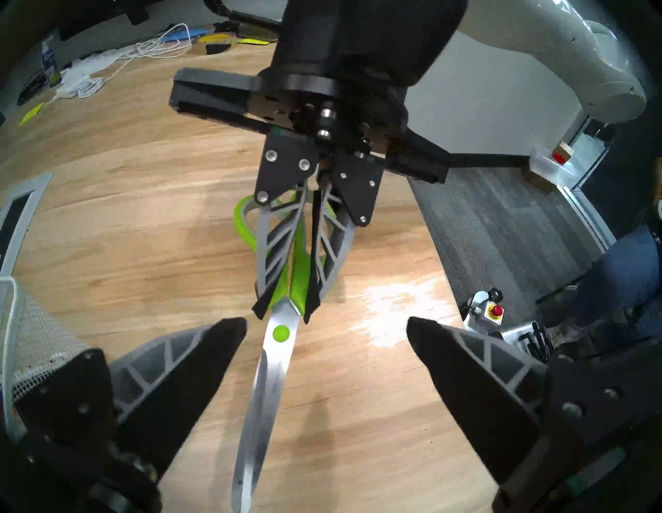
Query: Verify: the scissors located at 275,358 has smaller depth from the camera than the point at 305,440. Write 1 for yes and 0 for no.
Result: 1
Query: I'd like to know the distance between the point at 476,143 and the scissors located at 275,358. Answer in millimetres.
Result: About 1766mm apart.
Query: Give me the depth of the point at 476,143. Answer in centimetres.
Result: The point at 476,143 sits about 144cm away.
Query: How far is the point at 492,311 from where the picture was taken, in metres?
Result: It's roughly 0.86m from the lens.
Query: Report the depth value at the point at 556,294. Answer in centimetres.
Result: Around 110cm.
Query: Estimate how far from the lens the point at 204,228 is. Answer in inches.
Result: That's 10in.
